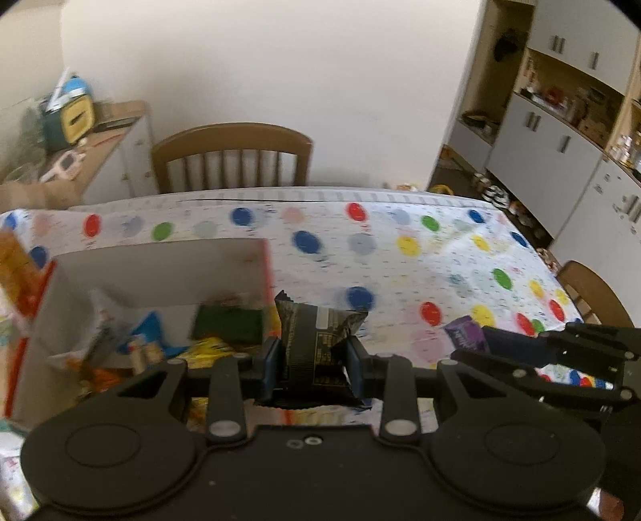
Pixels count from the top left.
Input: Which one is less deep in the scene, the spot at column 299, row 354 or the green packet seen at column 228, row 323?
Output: the spot at column 299, row 354
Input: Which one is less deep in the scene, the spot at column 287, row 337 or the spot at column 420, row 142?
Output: the spot at column 287, row 337
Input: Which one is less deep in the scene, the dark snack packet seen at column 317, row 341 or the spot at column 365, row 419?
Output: the dark snack packet seen at column 317, row 341
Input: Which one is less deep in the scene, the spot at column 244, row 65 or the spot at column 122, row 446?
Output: the spot at column 122, row 446
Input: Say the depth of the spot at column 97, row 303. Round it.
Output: 0.28 meters
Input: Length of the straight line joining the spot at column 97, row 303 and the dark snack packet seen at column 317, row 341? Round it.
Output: 0.29 meters
